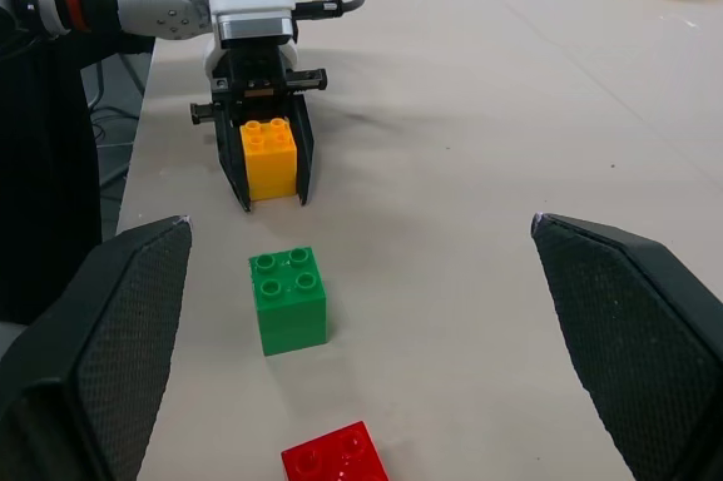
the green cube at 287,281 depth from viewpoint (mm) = 216
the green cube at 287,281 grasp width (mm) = 29
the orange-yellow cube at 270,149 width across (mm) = 29
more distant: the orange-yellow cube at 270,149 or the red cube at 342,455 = orange-yellow cube
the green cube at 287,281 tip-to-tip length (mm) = 45
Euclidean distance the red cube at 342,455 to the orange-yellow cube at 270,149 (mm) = 172
